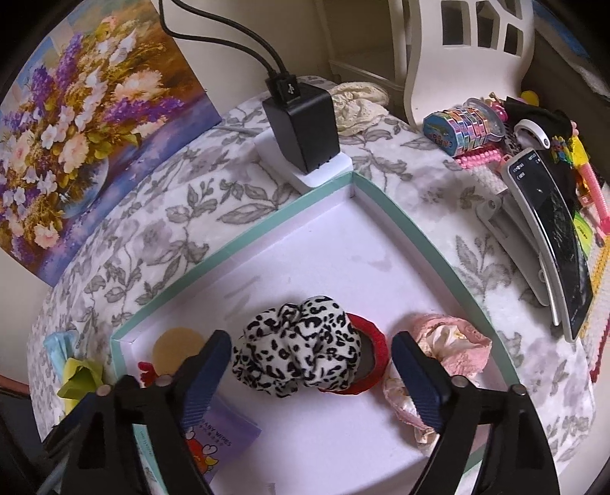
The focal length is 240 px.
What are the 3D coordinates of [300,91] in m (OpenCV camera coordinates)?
(-0.006, -0.125, 0.130)

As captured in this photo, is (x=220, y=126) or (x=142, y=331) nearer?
(x=142, y=331)

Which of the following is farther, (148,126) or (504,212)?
(148,126)

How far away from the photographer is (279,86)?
118 mm

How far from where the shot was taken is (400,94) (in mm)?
256

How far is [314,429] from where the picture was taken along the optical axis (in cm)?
13.6

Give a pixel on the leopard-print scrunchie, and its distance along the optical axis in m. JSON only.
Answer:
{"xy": [300, 346], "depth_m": 0.112}

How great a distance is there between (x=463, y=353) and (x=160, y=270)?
0.28 metres

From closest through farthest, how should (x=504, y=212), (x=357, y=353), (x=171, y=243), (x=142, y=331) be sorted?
(x=357, y=353)
(x=504, y=212)
(x=142, y=331)
(x=171, y=243)

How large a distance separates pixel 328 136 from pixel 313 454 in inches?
9.32

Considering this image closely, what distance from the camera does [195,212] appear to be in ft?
0.79

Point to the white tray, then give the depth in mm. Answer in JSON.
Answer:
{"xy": [335, 243], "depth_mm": 186}

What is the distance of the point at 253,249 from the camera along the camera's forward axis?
191 millimetres

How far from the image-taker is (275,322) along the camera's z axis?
0.417 feet

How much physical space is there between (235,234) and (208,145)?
0.19m

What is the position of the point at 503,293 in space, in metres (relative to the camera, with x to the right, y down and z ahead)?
(0.156, 0.020, 0.139)

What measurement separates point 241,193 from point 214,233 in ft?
0.17

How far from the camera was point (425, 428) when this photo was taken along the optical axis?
10.0 cm

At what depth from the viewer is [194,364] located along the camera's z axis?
7.8 centimetres
